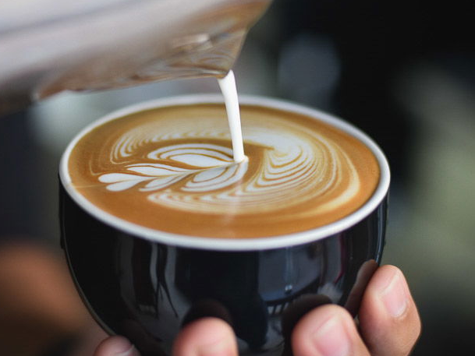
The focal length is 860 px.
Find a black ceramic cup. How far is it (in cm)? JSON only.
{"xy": [219, 269], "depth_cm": 24.5}
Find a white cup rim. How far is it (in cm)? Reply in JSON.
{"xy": [218, 241], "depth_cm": 24.3}
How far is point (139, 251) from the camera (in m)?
0.249
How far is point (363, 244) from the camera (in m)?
0.263
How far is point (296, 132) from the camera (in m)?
0.331
